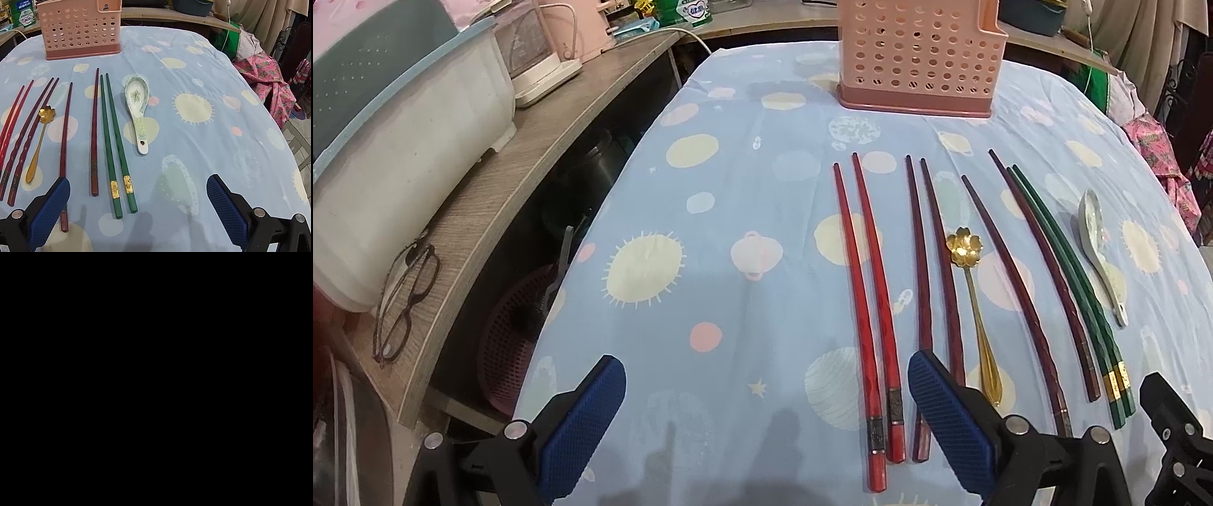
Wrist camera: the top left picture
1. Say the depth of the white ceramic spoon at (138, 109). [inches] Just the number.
9.4
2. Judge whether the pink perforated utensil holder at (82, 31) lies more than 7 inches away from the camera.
Yes
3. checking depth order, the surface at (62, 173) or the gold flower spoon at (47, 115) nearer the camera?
surface at (62, 173)
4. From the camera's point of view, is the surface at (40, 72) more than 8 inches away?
Yes
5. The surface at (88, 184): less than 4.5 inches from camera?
No
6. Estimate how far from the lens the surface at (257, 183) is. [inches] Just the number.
7.2
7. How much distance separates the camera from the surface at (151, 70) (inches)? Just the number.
12.4
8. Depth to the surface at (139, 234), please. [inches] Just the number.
5.3
